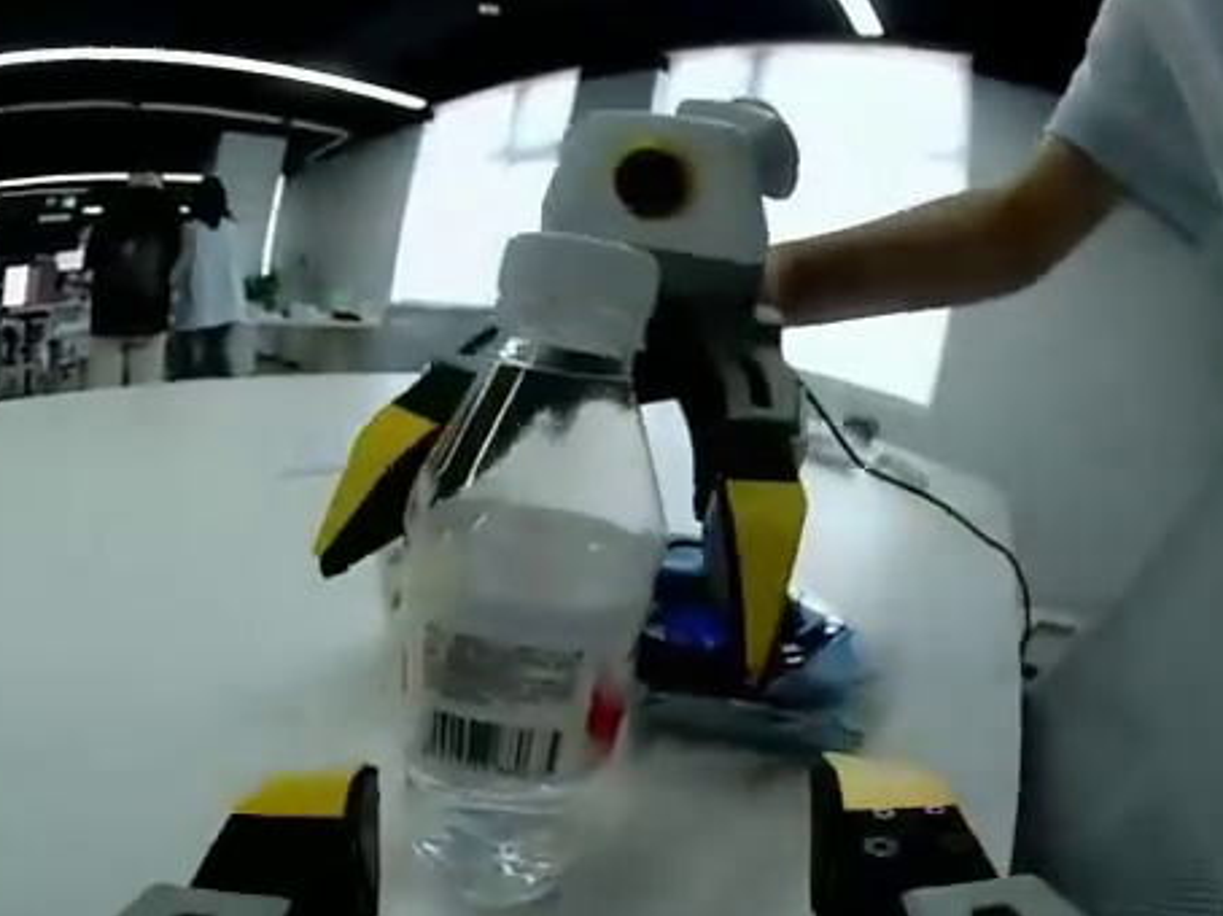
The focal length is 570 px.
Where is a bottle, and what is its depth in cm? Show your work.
Pixel: (534, 513)
Opposite edges: (407, 541), (651, 596)
Size in pixels = √((651 − 407)² + (596 − 541)²) = 250 px
Actual size ≈ 4.9 cm
Distance = focal length × actual size / size in pixels = 570 × 4.9 / 250 = 11.2 cm
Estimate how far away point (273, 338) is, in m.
3.382
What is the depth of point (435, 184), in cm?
366.3
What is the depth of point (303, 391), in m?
0.829
